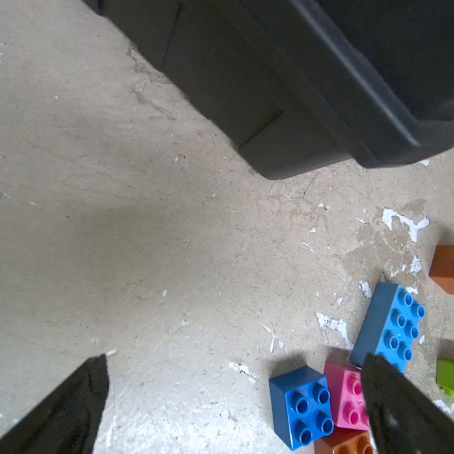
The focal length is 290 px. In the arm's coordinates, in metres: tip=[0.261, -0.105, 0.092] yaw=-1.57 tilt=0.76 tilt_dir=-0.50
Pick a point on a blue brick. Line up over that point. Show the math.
Blue brick: at (300, 395)
Where the gripper would land: (179, 327)
Offset right in the picture ≈ 0.069 m
Offset up in the picture ≈ -0.038 m
Picture right, in the arm's axes = (cos(yaw), sin(yaw)) = (cos(-1.57), sin(-1.57)) = (0.001, -1.000)
Picture up, in the arm's axes = (-sin(yaw), cos(yaw)) = (1.000, 0.001)
Move = offset right × picture right + offset up × picture up = 0.069 × (0.001, -1.000) + (-0.038) × (1.000, 0.001) = (-0.038, -0.069) m
Goal = tip + move = (0.261, -0.105) + (-0.038, -0.069) = (0.223, -0.174) m
Length of the move = √((-0.038)² + (-0.069)²) = 0.079 m
Lined up before the move (within 0.02 m)? 0.079 ≥ 0.02, so no
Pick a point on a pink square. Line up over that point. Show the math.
Pink square: at (349, 414)
Where the gripper would land: (179, 327)
Offset right in the picture ≈ 0.103 m
Offset up in the picture ≈ -0.053 m
Picture right, in the arm's axes = (cos(yaw), sin(yaw)) = (cos(-1.57), sin(-1.57)) = (0.001, -1.000)
Picture up, in the arm's axes = (-sin(yaw), cos(yaw)) = (1.000, 0.001)
Move = offset right × picture right + offset up × picture up = 0.103 × (0.001, -1.000) + (-0.053) × (1.000, 0.001) = (-0.053, -0.103) m
Goal = tip + move = (0.261, -0.105) + (-0.053, -0.103) = (0.208, -0.208) m
Length of the move = √((-0.053)² + (-0.103)²) = 0.116 m
Lined up before the move (within 0.02 m)? 0.116 ≥ 0.02, so no
